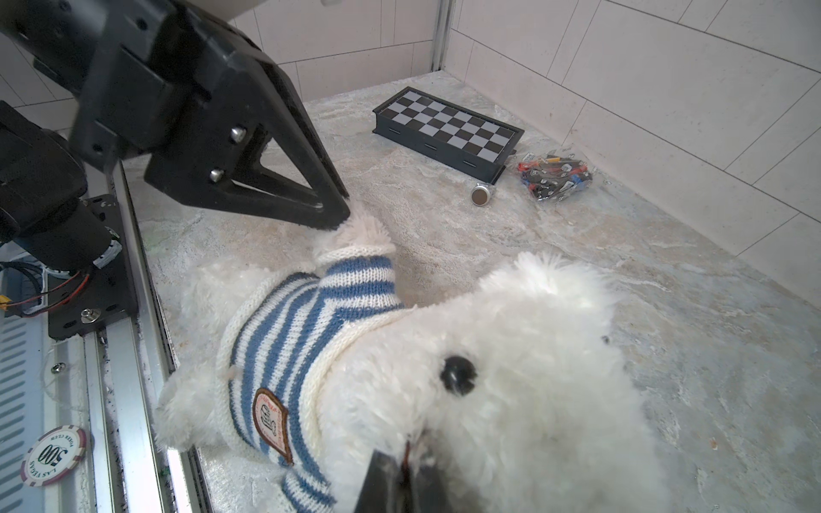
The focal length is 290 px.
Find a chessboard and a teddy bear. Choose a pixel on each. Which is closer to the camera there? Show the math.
Chessboard: pixel (449, 132), depth ≈ 50.2 cm
Teddy bear: pixel (338, 372), depth ≈ 11.0 cm
Depths: 11.0 < 50.2
Closer to the camera: teddy bear
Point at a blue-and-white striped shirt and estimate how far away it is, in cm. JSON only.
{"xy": [286, 334], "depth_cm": 14.4}
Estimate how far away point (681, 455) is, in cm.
27.4
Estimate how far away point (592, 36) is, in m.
0.500
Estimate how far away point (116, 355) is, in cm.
28.7
